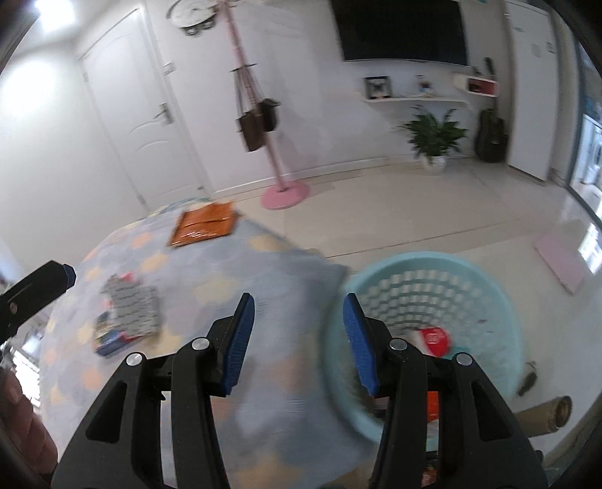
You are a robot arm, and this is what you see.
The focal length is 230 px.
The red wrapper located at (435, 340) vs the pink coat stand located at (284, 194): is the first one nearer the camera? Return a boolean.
true

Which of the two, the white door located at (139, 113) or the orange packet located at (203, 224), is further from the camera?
the white door

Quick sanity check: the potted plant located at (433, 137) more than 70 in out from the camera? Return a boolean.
false

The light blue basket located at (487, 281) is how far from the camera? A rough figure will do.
24 cm

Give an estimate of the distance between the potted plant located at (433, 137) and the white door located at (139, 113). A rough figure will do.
228 cm

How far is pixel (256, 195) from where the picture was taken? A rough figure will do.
184 cm

